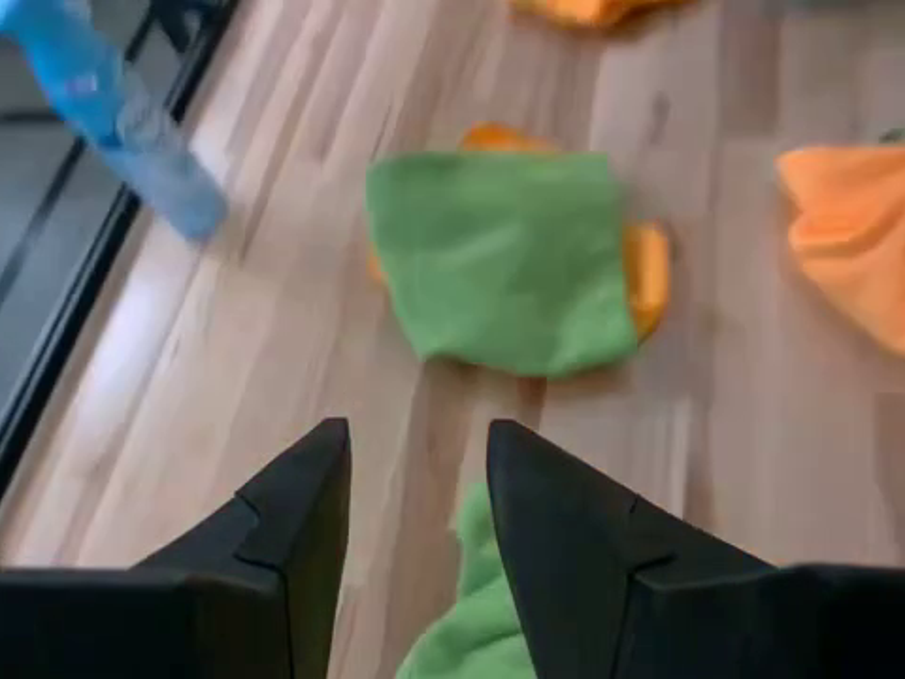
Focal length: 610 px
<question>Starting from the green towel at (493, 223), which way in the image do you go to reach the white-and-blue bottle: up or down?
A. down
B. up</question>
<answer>B.</answer>
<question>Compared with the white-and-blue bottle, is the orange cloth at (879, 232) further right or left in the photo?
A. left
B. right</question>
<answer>B.</answer>
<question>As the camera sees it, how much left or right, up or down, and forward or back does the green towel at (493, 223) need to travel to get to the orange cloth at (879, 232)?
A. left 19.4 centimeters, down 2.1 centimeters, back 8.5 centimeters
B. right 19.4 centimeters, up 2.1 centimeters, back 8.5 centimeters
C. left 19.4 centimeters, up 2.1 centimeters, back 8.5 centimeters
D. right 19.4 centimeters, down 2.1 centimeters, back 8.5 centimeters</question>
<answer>D.</answer>
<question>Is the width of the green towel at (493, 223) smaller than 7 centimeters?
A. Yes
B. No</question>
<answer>B.</answer>
